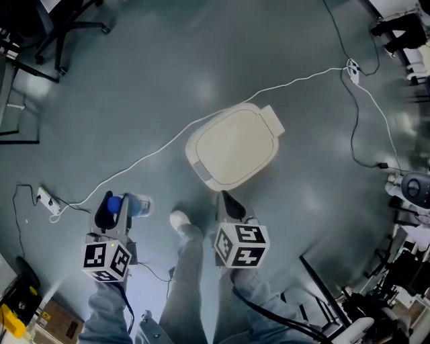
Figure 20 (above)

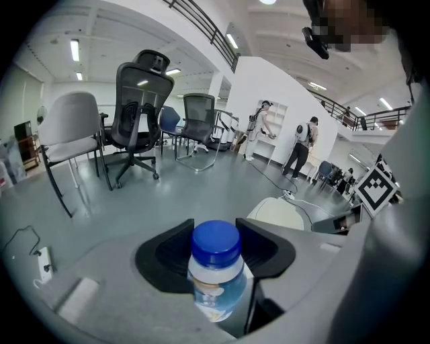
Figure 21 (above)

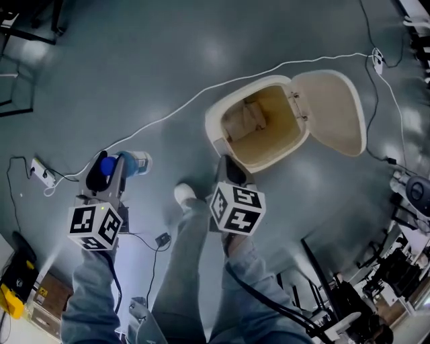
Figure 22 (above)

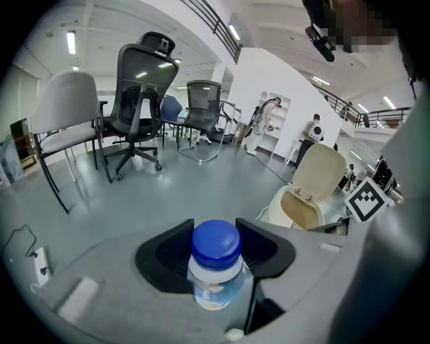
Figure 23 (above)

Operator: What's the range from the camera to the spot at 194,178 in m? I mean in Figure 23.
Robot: It's roughly 1.01 meters from the lens.
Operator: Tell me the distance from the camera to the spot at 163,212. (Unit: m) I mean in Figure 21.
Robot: Somewhere near 0.69 meters.
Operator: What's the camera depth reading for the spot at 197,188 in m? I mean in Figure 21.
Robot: 1.07 meters or so.
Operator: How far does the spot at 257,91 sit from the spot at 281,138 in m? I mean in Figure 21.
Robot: Estimated: 1.81 meters.
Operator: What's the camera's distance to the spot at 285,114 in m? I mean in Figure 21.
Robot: Maybe 2.60 meters.
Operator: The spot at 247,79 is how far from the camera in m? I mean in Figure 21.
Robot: Roughly 2.87 meters from the viewpoint.
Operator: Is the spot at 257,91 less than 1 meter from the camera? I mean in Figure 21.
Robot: No
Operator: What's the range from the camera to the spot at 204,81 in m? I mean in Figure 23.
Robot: 0.91 meters, roughly.
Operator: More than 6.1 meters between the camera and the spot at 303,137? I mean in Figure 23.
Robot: No
